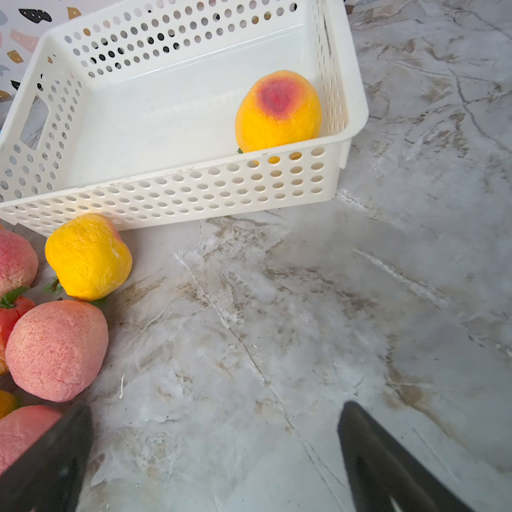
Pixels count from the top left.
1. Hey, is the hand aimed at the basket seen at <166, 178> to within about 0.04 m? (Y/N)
N.
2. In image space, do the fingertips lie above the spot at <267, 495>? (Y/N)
Y.
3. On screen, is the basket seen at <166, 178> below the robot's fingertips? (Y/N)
N.
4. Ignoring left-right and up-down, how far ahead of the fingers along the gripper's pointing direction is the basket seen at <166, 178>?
Approx. 14.8 cm.
